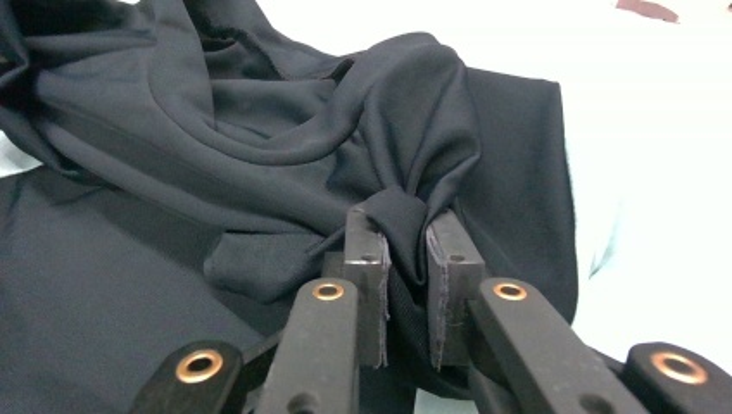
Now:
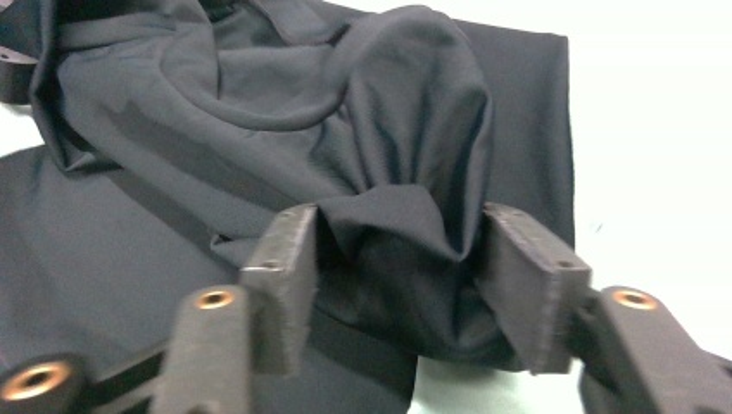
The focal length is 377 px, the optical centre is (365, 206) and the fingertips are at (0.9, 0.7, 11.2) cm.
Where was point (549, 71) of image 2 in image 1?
[544, 113]
